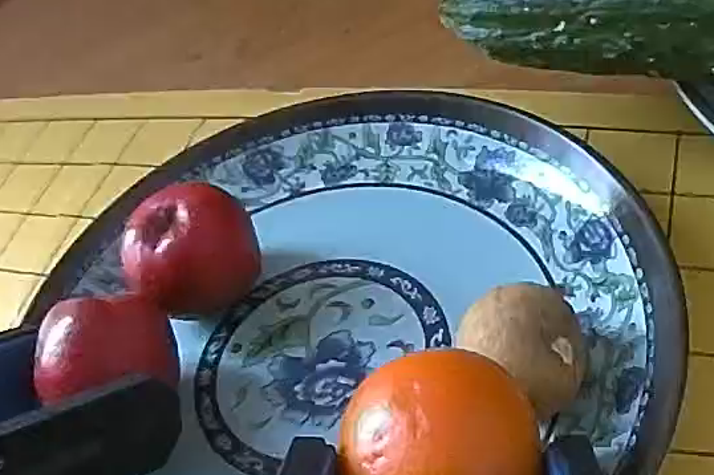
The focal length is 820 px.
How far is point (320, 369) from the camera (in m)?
0.168
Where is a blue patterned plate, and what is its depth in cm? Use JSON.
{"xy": [394, 206], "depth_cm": 19.5}
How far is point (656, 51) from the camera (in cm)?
16.4
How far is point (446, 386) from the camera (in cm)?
11.5
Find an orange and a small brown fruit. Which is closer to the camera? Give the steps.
Orange: at (439, 434), depth: about 11.1 cm
Small brown fruit: at (520, 325), depth: about 13.9 cm
Depths: 11.1 < 13.9
Answer: orange
